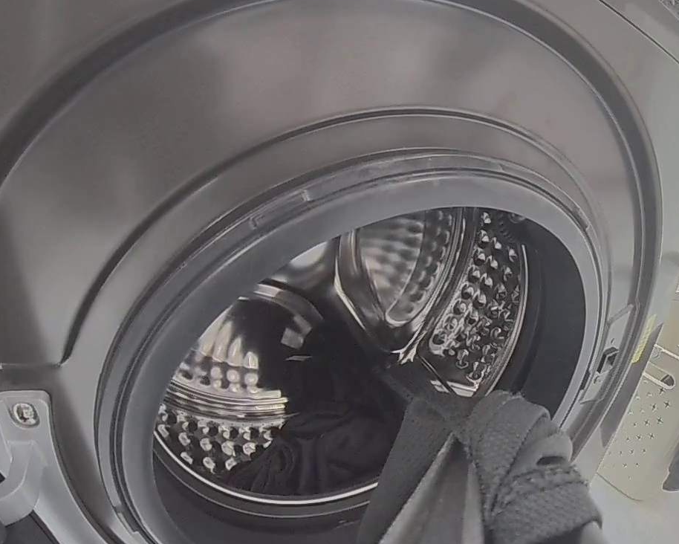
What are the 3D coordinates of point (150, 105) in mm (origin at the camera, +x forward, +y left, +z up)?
(110, 59, 46)

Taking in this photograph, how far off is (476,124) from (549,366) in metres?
0.229

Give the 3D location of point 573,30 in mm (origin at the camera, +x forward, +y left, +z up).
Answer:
(130, -98, 111)

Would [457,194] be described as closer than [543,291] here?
Yes

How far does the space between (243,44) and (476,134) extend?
0.098 meters

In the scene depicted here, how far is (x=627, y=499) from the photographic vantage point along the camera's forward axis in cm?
58.1

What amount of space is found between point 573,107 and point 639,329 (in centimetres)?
23.9

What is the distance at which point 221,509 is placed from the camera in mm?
263

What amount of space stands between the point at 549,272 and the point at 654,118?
0.427 ft

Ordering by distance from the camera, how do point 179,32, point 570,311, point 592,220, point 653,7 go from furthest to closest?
point 570,311
point 592,220
point 653,7
point 179,32

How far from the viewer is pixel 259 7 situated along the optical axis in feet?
0.340

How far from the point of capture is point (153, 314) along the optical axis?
0.137 metres

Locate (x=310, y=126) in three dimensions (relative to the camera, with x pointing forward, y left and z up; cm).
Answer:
(13.0, 1.2, 4.9)

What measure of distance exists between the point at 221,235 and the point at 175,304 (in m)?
0.029

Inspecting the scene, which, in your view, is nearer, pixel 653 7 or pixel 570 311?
pixel 653 7

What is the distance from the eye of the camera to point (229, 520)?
0.853 ft

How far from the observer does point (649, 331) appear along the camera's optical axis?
287mm

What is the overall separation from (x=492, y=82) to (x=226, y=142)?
0.348 feet

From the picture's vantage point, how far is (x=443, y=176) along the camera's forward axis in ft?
0.490

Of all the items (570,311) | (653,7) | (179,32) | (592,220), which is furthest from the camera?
(570,311)

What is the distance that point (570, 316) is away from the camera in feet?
0.821

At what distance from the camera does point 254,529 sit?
26.9cm

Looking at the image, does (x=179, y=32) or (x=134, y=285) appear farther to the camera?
(x=134, y=285)
